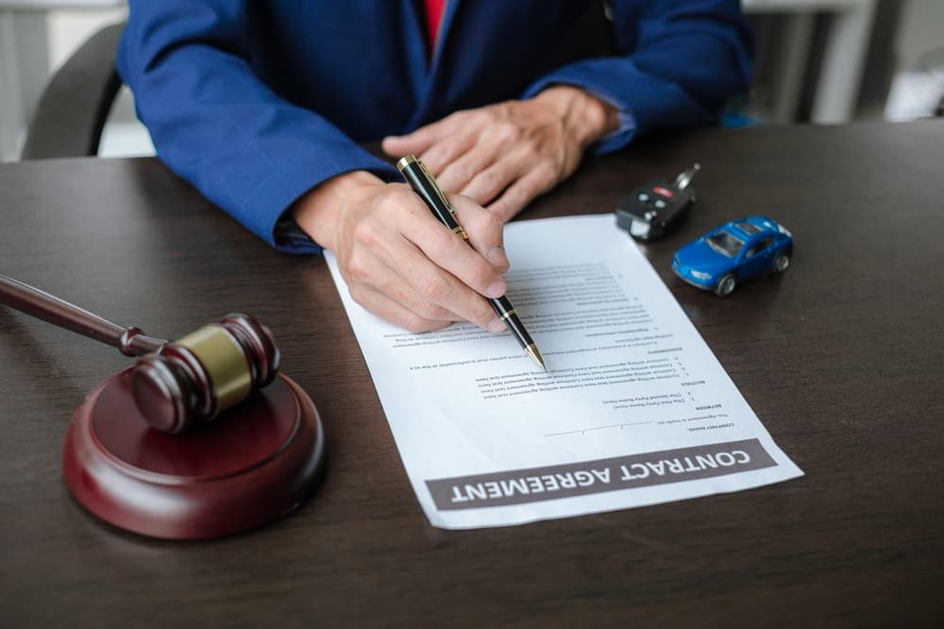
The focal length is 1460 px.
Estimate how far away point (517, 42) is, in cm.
123.2
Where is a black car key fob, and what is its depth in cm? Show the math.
Position in the image: (657, 206)
Edge pixels: (622, 228), (700, 168)
Size in pixels = sqrt((700 - 622)^2 + (228 - 168)^2) = 98 px
True size: about 6.6 cm
Distance from the camera = focal length * true size / size in pixels = 1460 * 6.6 / 98 = 98.3 cm
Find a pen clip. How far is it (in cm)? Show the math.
Position in the image: (436, 188)
Edge pixels: (416, 158), (455, 217)
Size in pixels = sqrt((455 - 416)^2 + (217 - 158)^2) = 71 px
True size: about 4.2 cm
Distance from the camera = focal length * true size / size in pixels = 1460 * 4.2 / 71 = 86.4 cm
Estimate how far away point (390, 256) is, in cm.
85.7
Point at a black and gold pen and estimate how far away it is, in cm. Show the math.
Position in the image: (451, 223)
Edge pixels: (406, 157), (544, 368)
Size in pixels = sqrt((544 - 406)^2 + (368 - 157)^2) = 252 px
True size: about 14.9 cm
Distance from the camera = focal length * true size / size in pixels = 1460 * 14.9 / 252 = 86.3 cm
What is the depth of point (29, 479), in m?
0.729
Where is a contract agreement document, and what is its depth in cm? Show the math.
Position in the image: (571, 411)
Edge pixels: (371, 373), (752, 411)
Size in pixels = sqrt((752 - 371)^2 + (411 - 373)^2) = 383 px
True size: about 21.2 cm
Distance from the camera = focal length * true size / size in pixels = 1460 * 21.2 / 383 = 80.8 cm
